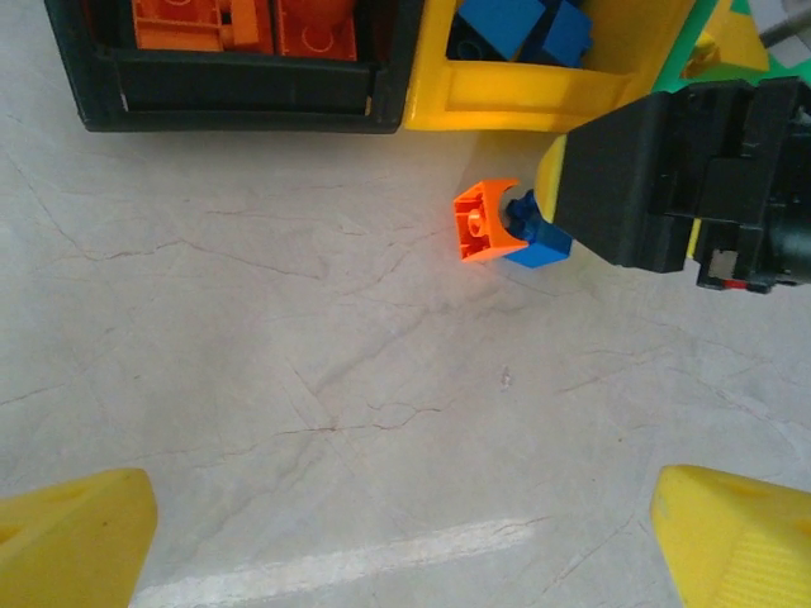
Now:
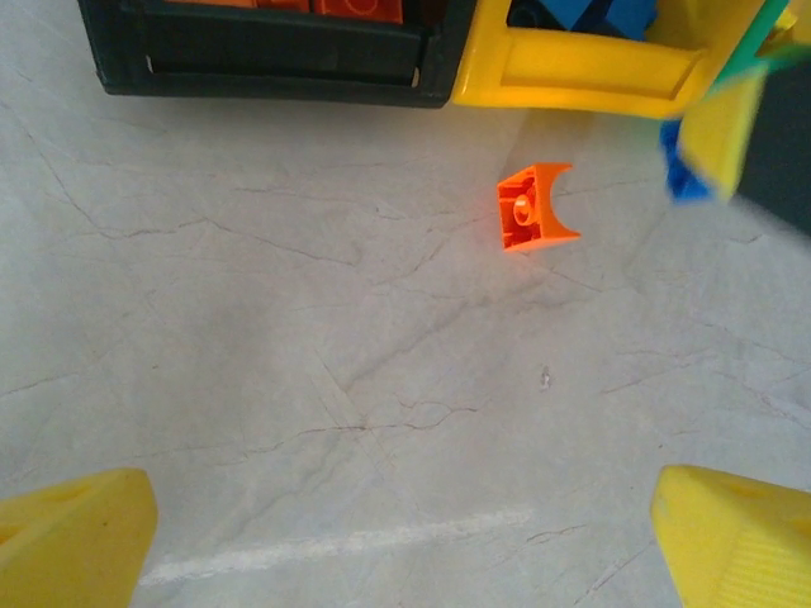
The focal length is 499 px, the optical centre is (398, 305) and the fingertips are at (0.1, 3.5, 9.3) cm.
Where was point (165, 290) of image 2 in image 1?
[145, 306]
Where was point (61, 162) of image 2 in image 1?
[48, 193]
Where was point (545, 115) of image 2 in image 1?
[495, 136]
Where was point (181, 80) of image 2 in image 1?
[155, 117]
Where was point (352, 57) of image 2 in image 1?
[310, 91]
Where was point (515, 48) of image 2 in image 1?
[456, 78]
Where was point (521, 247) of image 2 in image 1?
[477, 257]
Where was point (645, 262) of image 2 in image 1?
[597, 268]
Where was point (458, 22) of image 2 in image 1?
[401, 56]
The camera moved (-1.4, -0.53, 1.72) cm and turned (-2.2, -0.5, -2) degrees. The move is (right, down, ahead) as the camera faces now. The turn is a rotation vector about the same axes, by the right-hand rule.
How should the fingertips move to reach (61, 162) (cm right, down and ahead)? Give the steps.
In image 1: (48, 193)
Lens distortion: small
With the camera's turn undone = (48, 193) rotated by (2.2, 0.5, 2) degrees = (56, 161)
Parallax in x = 56 − 61 = -5 px, too small to triangulate
Estimated depth ≈ 17.6 cm
Right of the camera = (x − centre x) × depth / focal length = (61 − 398) × 17.6 / 499 = -11.9 cm
Down from the camera = (y − centre y) × depth / focal length = (162 − 305) × 17.6 / 499 = -5.0 cm
Offset = (right, down, depth) − fingertips = (-11.9, -5.0, 17.6) − (0.1, 3.5, 9.3) = (-12.0, -8.5, 8.3) cm
Between the fingers? no
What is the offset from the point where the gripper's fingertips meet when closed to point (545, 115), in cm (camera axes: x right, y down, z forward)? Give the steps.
In image 1: (495, 136)
Lens distortion: small
With the camera's turn undone = (495, 136) rotated by (2.2, 0.5, 2) degrees = (507, 118)
Parallax in x = 507 − 545 = -38 px
Pixels from centre = 507 − 398 = 109 px
Depth = (focal length × move right − pixels from centre × move ahead) / parallax = (499 × (-1.4) − 109 × 1.72) / (-38) = (-698.6 − 187.48) / (-38) = -886.08 / (-38) = 23.3 cm
Right of the camera = (x − centre x) × depth / focal length = (545 − 398) × 23.3 / 499 = 6.9 cm
Down from the camera = (y − centre y) × depth / focal length = (115 − 305) × 23.3 / 499 = -8.9 cm
Offset = (right, down, depth) − fingertips = (6.9, -8.9, 23.3) − (0.1, 3.5, 9.3) = (6.8, -12.4, 14.0) cm
Between the fingers? no
